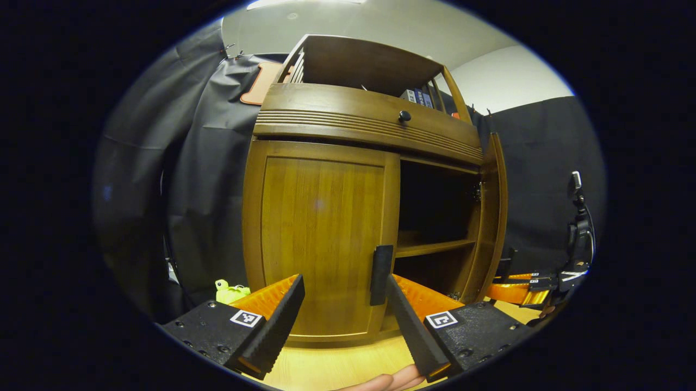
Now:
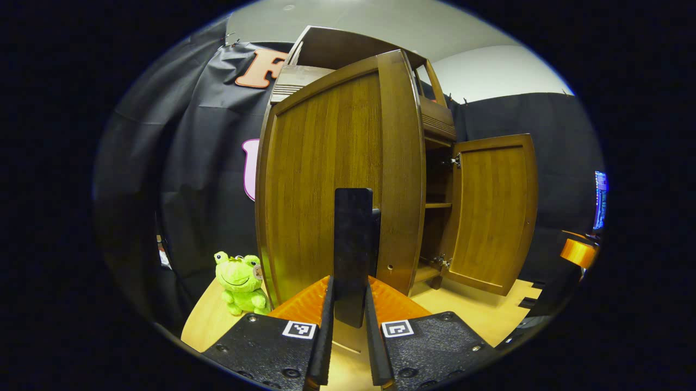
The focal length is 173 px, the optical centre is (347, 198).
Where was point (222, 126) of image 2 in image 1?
[227, 148]
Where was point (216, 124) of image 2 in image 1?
[221, 146]
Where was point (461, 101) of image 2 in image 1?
[484, 112]
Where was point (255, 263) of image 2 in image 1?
hidden
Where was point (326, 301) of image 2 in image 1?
on the gripper
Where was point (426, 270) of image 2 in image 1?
hidden
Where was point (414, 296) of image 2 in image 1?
hidden
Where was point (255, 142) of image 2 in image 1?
hidden
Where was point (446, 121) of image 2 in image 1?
[472, 141]
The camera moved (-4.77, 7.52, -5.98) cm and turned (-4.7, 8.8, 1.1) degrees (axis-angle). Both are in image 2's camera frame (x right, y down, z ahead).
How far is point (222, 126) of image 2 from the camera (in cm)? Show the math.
Match in image 1: (227, 148)
Lens distortion: too large to triangulate
Estimated depth ≈ 48.6 cm
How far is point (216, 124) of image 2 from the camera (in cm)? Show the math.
Match in image 1: (221, 146)
Lens distortion: too large to triangulate
Estimated depth ≈ 46.2 cm
